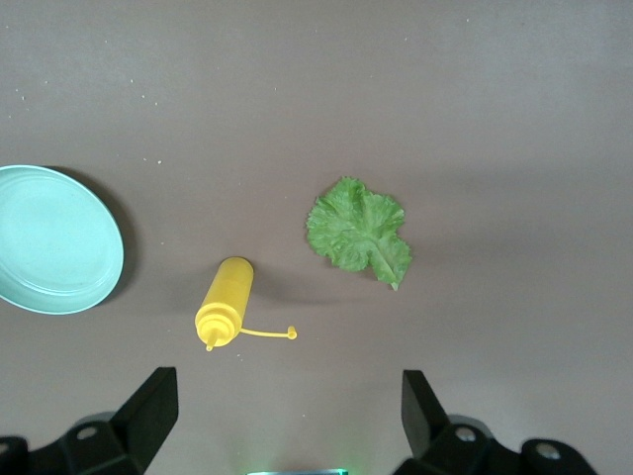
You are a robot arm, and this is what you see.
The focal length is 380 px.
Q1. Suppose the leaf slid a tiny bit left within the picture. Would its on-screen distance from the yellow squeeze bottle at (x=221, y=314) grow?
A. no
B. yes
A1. A.

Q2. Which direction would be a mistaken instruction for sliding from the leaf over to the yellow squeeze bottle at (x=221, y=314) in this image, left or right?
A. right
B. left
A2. A.

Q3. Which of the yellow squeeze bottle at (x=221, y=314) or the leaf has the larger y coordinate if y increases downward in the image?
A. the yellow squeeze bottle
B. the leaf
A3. A.

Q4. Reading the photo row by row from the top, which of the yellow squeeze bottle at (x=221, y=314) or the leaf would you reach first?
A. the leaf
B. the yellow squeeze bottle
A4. A.

